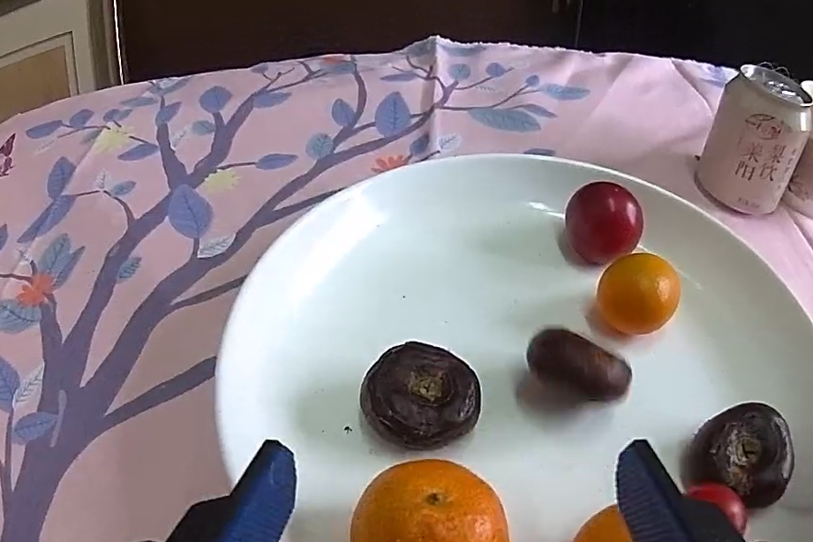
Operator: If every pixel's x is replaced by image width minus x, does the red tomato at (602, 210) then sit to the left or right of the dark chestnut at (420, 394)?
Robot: left
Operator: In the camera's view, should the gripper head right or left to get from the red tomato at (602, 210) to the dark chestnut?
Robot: left
